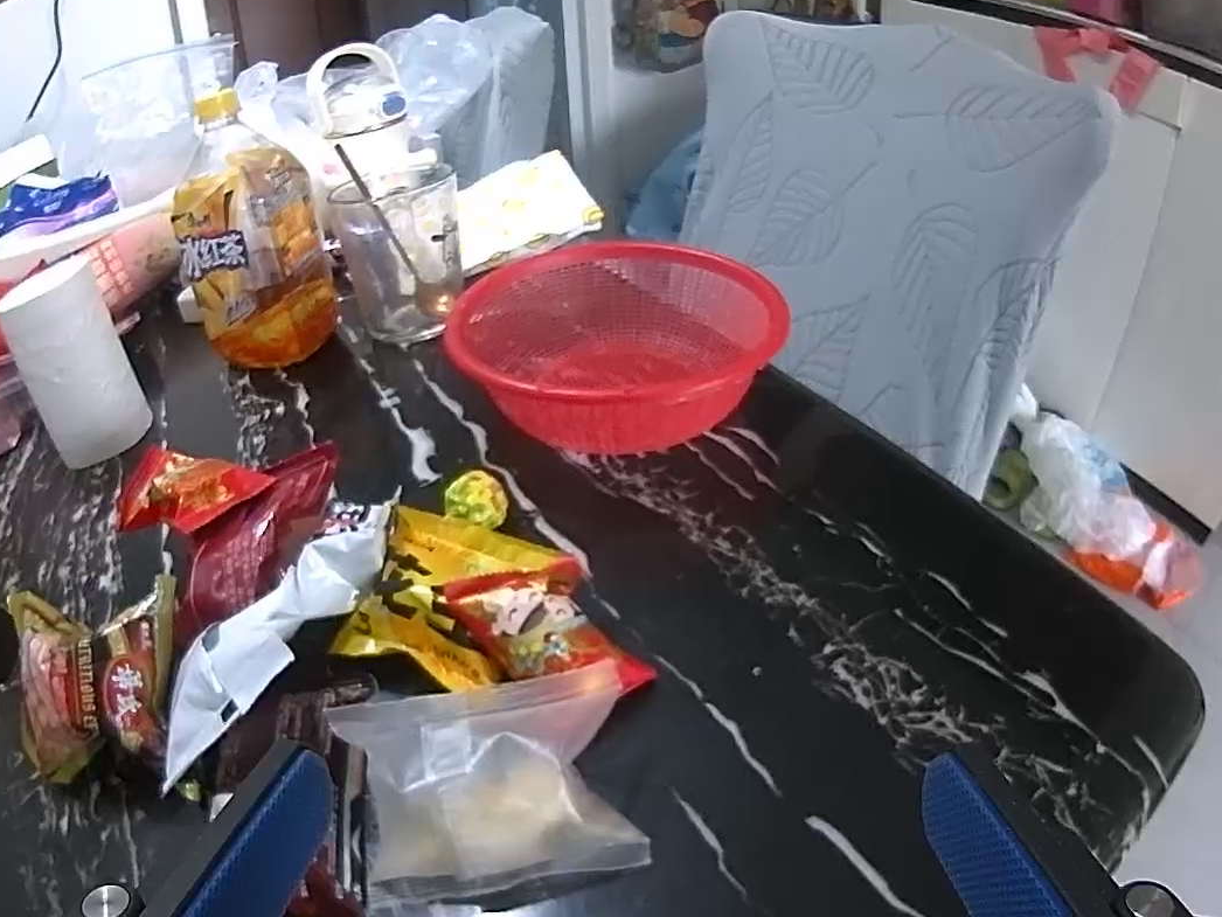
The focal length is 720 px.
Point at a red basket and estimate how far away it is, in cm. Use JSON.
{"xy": [620, 341], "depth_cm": 43.9}
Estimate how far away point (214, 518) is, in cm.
27.2
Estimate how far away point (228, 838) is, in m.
0.078
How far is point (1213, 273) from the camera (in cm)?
101.0
